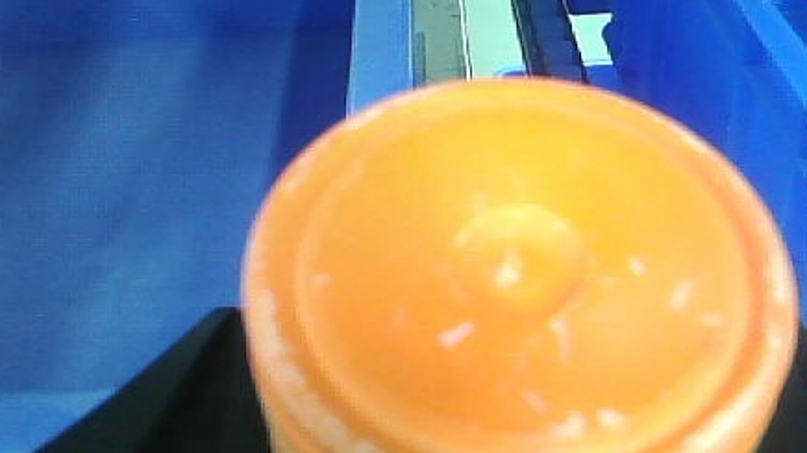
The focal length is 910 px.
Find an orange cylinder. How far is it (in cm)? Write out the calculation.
Location: (517, 293)
Endpoints: (247, 332), (796, 332)
Span in pixels = 796 - 247 = 549 px
True span ≈ 4.9 cm
Depth = focal length * true span / span in pixels = 910 * 4.9 / 549 = 8.1 cm
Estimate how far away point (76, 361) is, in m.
0.41
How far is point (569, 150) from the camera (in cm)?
9.1
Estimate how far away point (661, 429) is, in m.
0.07
